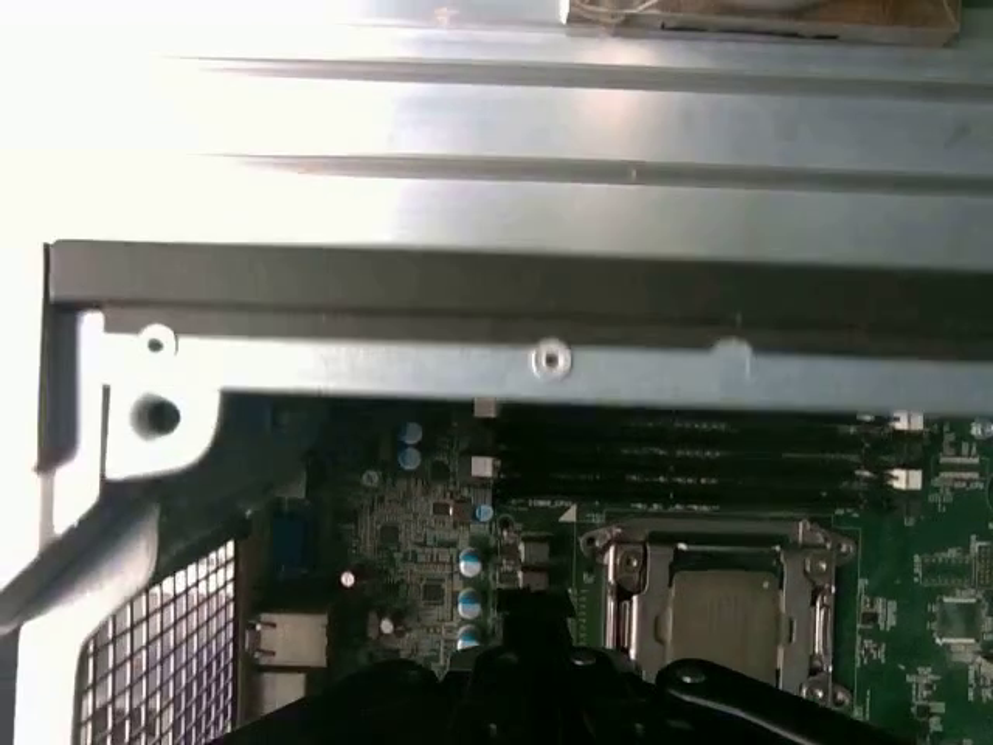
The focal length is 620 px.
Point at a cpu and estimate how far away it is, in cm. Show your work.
Pixel: (731, 613)
Endpoints: (663, 615), (779, 628)
Span in pixels = √((779 - 663)² + (628 - 615)²) = 117 px
True span ≈ 4.3 cm
Distance = focal length × true span / span in pixels = 620 × 4.3 / 117 = 22.8 cm
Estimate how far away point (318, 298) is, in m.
0.079
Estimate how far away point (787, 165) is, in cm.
26.2
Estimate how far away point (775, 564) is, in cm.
22.7
